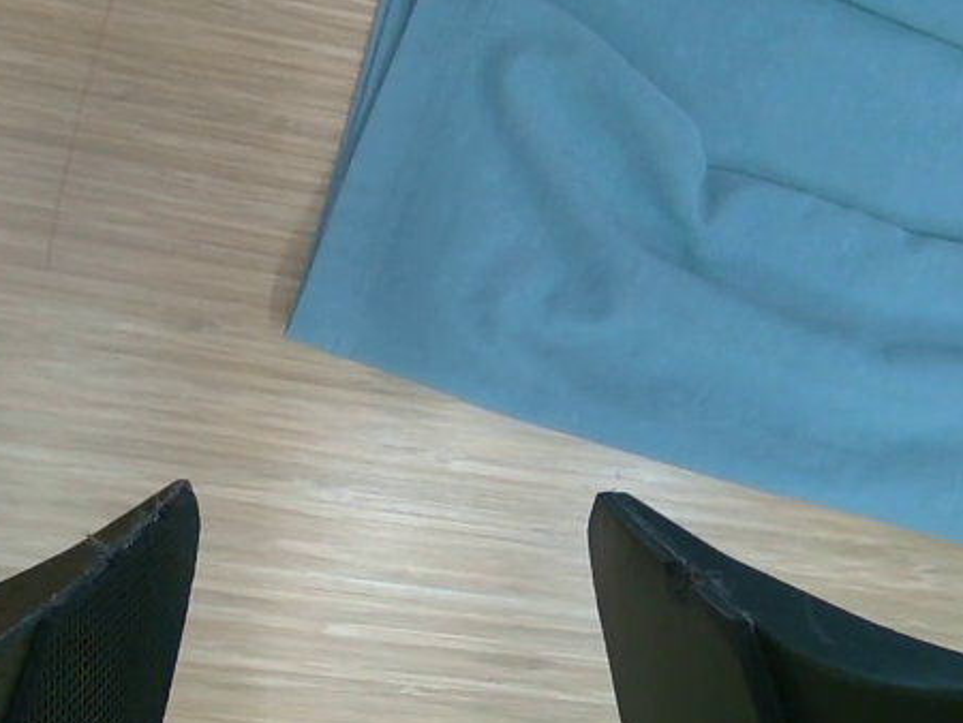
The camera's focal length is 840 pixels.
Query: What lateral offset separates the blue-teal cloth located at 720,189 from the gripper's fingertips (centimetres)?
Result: Maybe 10.9 centimetres to the right.
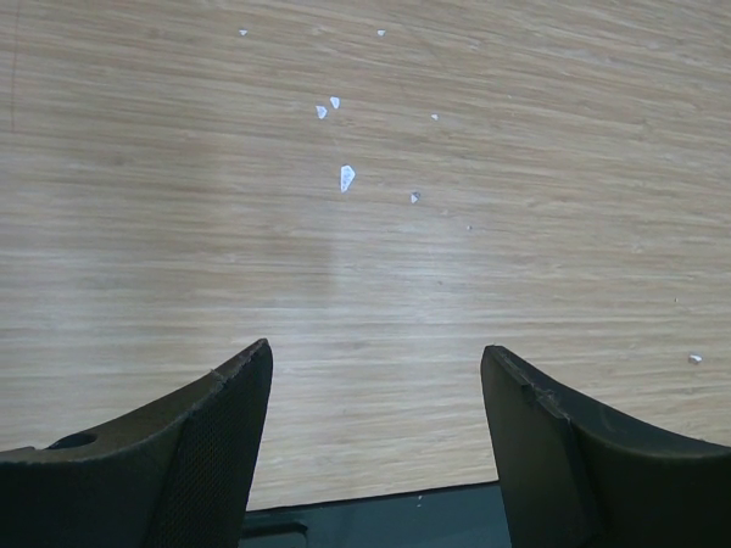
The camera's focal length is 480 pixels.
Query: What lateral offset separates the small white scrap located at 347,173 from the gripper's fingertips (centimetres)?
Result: Maybe 2.2 centimetres to the left.
